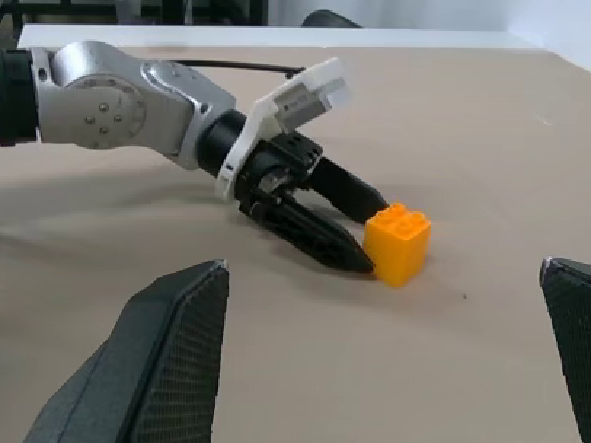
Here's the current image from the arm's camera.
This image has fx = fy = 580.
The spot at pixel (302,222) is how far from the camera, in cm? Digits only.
35.6
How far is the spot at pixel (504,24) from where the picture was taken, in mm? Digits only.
974
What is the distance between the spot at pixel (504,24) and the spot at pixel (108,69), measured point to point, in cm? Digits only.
82.6
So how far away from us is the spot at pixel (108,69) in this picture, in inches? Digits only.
13.7
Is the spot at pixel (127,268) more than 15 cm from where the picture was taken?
Yes
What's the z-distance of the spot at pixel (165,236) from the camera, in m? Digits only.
0.380
